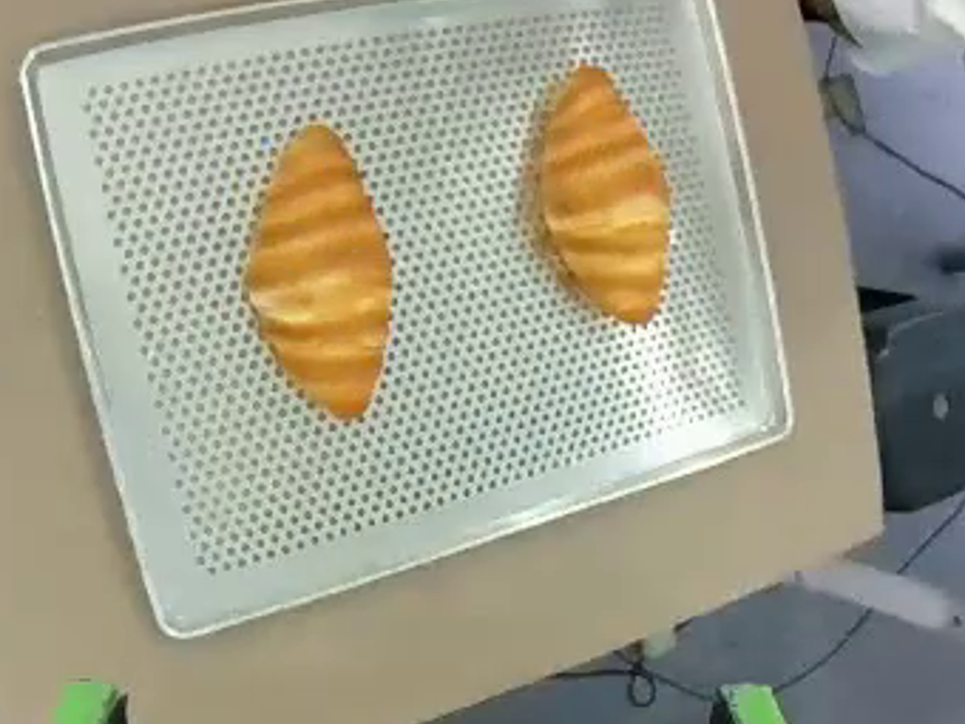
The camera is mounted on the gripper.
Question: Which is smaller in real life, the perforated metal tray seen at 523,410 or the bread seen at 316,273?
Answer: the bread

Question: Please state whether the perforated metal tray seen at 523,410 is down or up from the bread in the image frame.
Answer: down

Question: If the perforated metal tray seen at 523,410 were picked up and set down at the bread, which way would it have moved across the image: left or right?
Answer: left

